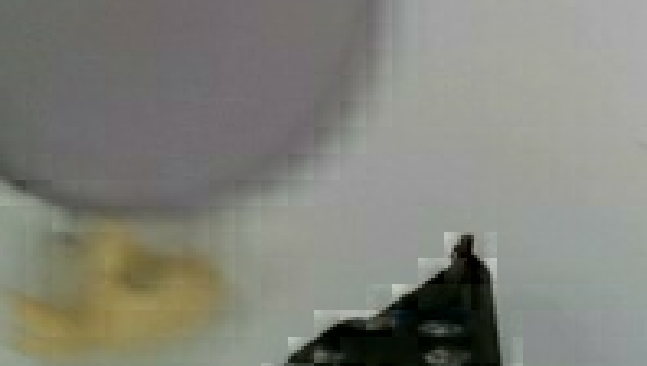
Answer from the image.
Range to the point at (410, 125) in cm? 52.1
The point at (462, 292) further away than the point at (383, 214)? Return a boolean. false
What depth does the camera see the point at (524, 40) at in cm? 51.5
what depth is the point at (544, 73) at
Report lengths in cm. 51.6
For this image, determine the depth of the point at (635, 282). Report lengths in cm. 51.7
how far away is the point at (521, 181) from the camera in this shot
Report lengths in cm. 52.0
